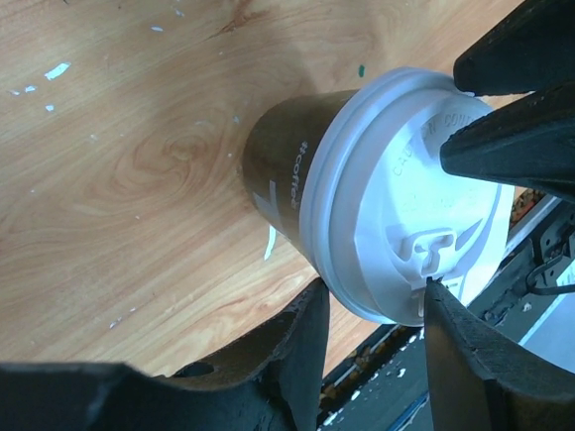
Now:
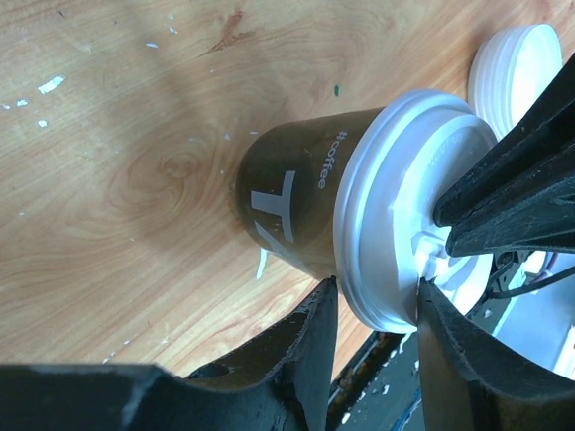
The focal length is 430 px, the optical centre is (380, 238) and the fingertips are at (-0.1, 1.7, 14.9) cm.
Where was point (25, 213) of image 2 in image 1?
[36, 190]
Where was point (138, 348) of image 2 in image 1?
[143, 315]
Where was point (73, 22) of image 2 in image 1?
[77, 9]
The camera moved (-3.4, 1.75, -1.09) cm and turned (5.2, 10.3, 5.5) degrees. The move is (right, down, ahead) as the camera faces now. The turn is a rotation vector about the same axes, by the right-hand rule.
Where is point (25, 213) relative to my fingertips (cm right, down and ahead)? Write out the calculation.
Match in image 1: (36, 190)
Lens distortion: small
With the camera's turn undone = (36, 190) rotated by (-5.2, -10.3, -5.5) degrees = (-114, 267)
Shift in x = -114 - 25 = -139 px
Pixels from centre = -114 - 380 = -494 px
Depth = (focal length * move right - pixels from centre * move ahead) / shift = (430 * (-3.4) - (-494) * (-1.09)) / (-139) = (-1462 - 538.46) / (-139) = -2000.46 / (-139) = 14.4 cm
Right of the camera ~ -12.1 cm
Down from the camera ~ -0.8 cm
From the fingertips = (right, down, depth) - fingertips = (-12.1, -0.8, 14.4) - (-0.1, 1.7, 14.9) = (-12.0, -2.5, -0.5) cm
Between the fingers? no
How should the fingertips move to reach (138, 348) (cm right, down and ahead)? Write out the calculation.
Match in image 1: (143, 315)
Lens distortion: small
With the camera's turn undone = (143, 315) rotated by (-5.2, -10.3, -5.5) degrees = (34, 399)
Shift in x = 34 - 138 = -104 px
Pixels from centre = 34 - 380 = -346 px
Depth = (focal length * move right - pixels from centre * move ahead) / shift = (430 * (-3.4) - (-346) * (-1.09)) / (-104) = (-1462 - 377.14) / (-104) = -1839.14 / (-104) = 17.7 cm
Right of the camera ~ -10.1 cm
Down from the camera ~ 4.6 cm
From the fingertips = (right, down, depth) - fingertips = (-10.1, 4.6, 17.7) - (-0.1, 1.7, 14.9) = (-10.0, 2.9, 2.8) cm
Between the fingers? no
